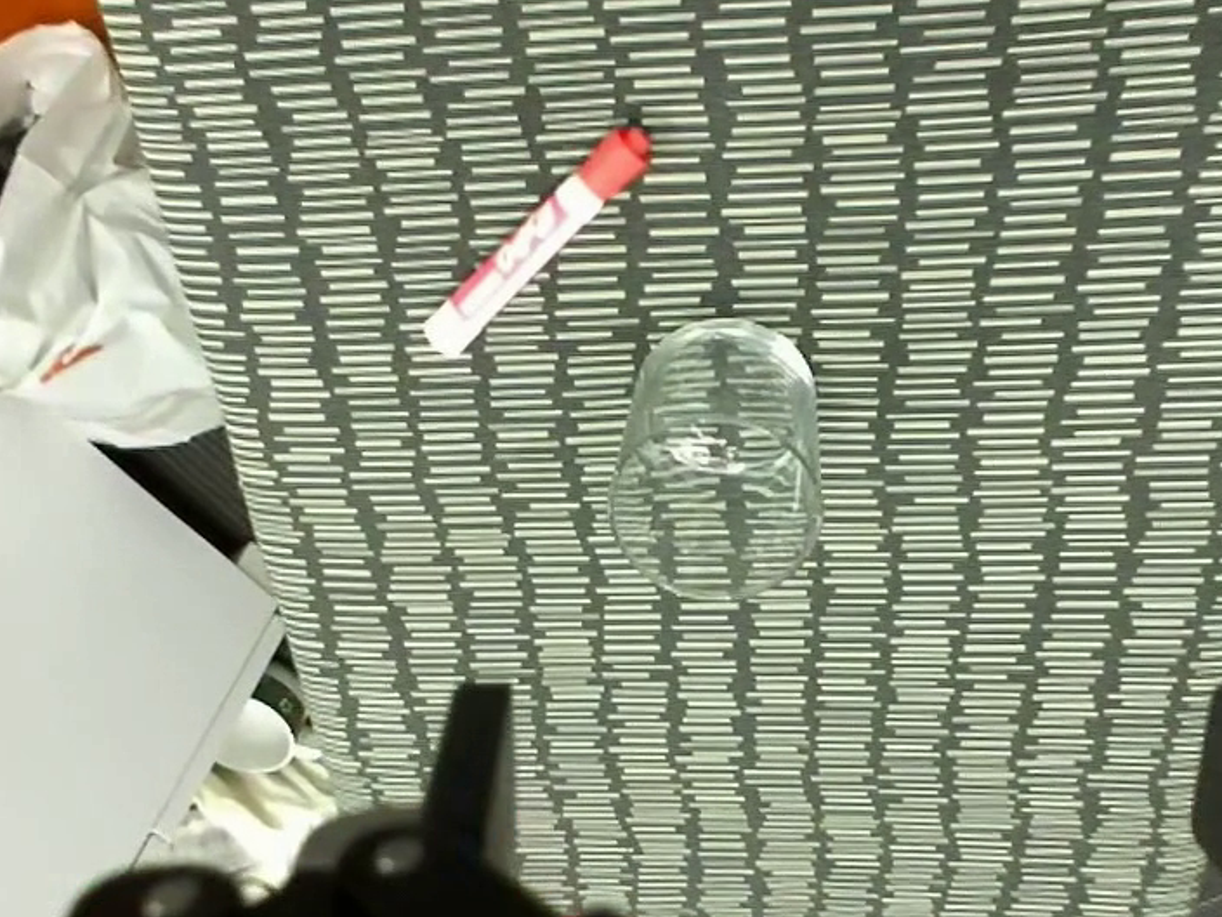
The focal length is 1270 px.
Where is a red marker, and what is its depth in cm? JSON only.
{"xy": [615, 162], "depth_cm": 48.0}
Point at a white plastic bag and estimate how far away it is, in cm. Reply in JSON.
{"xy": [59, 327], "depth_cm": 93.2}
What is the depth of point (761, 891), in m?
0.74
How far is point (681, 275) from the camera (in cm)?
51.7
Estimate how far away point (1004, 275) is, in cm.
50.3
